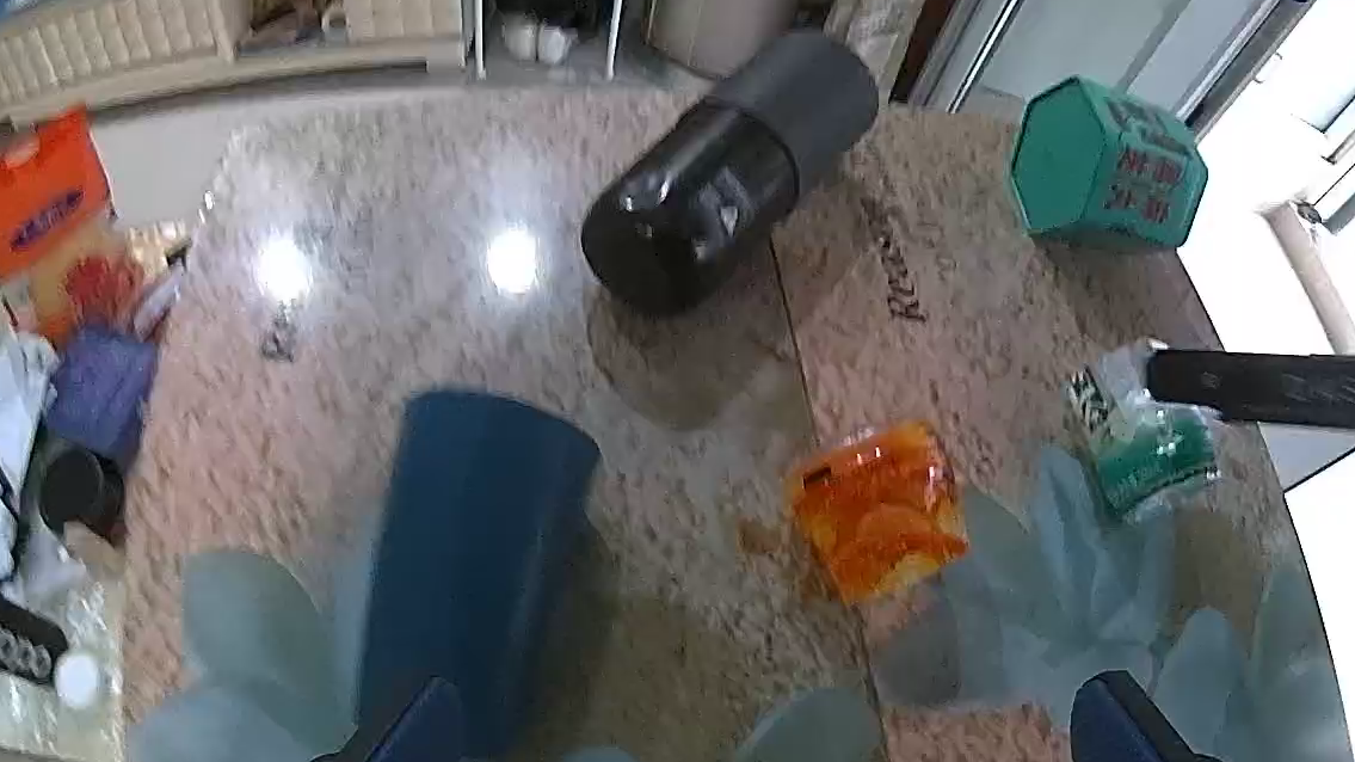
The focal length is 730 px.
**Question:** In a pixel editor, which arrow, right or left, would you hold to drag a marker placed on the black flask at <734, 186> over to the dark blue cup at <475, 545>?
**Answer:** left

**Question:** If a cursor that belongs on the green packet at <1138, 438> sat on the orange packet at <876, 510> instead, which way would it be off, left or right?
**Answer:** left

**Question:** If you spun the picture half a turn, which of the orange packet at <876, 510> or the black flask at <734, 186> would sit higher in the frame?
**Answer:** the orange packet

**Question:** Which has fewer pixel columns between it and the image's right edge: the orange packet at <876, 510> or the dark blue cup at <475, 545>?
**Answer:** the orange packet

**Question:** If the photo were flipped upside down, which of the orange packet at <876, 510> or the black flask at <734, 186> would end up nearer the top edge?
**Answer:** the orange packet

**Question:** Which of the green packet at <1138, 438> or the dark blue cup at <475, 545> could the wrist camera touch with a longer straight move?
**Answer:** the green packet

